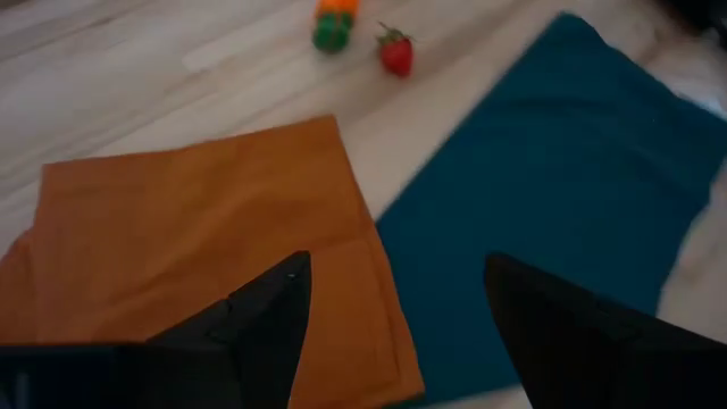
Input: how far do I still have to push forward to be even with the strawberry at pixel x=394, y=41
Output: Estimated 0.272 meters.
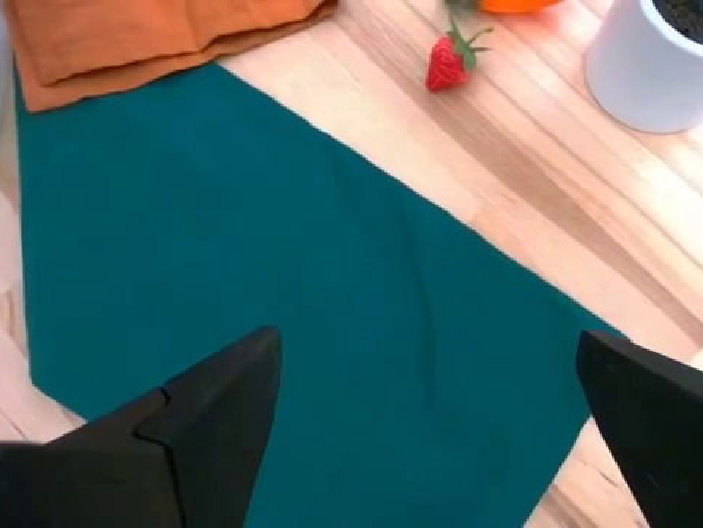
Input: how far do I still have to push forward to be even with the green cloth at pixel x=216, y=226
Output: Estimated 0.199 meters.
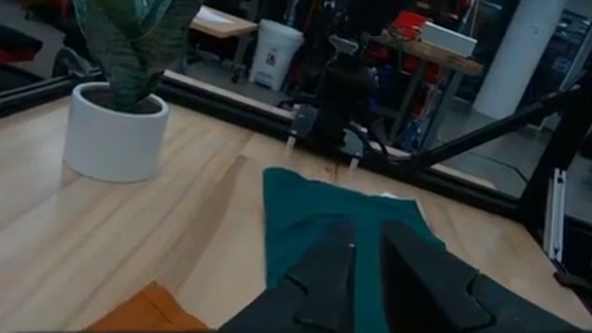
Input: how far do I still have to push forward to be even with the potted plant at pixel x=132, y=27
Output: Estimated 0.335 meters.
